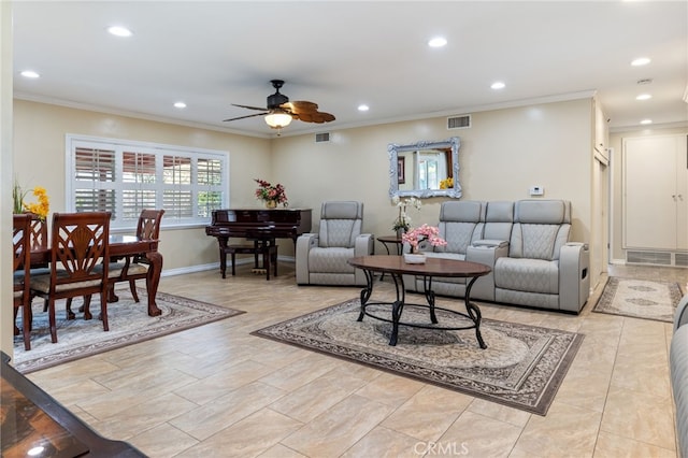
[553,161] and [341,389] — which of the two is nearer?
[341,389]

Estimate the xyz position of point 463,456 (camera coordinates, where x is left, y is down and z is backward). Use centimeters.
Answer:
(-53, 100, -182)

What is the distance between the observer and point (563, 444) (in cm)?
190

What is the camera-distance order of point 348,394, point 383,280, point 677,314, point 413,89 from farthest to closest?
point 383,280 > point 413,89 > point 348,394 > point 677,314

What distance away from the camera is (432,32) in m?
3.15

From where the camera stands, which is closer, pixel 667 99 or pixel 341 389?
pixel 341 389

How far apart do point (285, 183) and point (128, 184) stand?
105 inches

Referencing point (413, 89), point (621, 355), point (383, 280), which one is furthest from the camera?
point (383, 280)

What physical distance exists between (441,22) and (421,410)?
2.59m

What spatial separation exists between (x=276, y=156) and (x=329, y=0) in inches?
209

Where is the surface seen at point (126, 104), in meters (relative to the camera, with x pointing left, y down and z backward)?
(2.88, -1.64, -5.45)

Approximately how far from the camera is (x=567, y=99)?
4.91 meters

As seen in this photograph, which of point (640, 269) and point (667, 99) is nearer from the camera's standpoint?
point (667, 99)

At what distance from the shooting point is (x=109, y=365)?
2834mm

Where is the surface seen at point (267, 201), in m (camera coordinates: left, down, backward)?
(1.25, -0.45, -6.73)

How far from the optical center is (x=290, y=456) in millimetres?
1815

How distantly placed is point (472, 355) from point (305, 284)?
291 centimetres

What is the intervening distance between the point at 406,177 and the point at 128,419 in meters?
4.89

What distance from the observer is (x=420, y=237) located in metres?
3.80

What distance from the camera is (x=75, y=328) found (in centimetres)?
365

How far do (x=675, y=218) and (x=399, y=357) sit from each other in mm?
6350

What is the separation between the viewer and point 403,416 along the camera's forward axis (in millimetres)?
2160

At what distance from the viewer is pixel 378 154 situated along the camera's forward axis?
6508 mm
